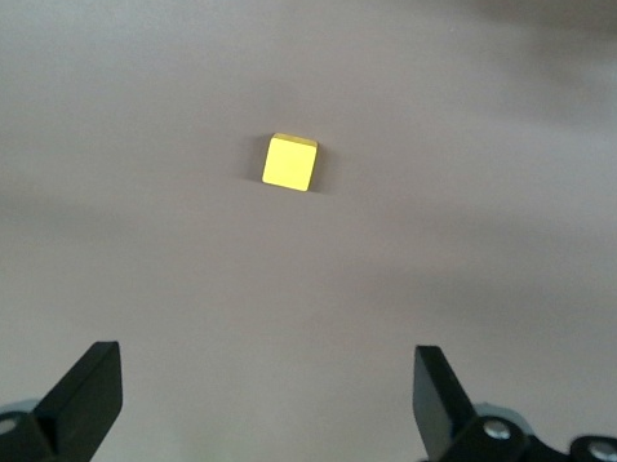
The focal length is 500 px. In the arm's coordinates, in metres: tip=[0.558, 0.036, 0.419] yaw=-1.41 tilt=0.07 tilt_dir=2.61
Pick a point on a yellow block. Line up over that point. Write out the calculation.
Yellow block: pixel (292, 155)
Where the gripper would land: (307, 173)
Gap right in the picture ≈ -0.015 m
Gap up in the picture ≈ 0.020 m
Picture right, in the arm's axes = (cos(yaw), sin(yaw)) = (cos(-1.41), sin(-1.41)) = (0.160, -0.987)
Picture up, in the arm's axes = (-sin(yaw), cos(yaw)) = (0.987, 0.160)
Move = gap right · picture right + gap up · picture up = -0.015 · (0.160, -0.987) + 0.020 · (0.987, 0.160) = (0.017, 0.018) m
Goal = tip + move = (0.558, 0.036) + (0.017, 0.018) = (0.575, 0.054) m
Length of the move = √(0.017² + 0.018²) = 0.025 m
Lined up already (within 0.02 m)? 0.025 ≥ 0.02, so no
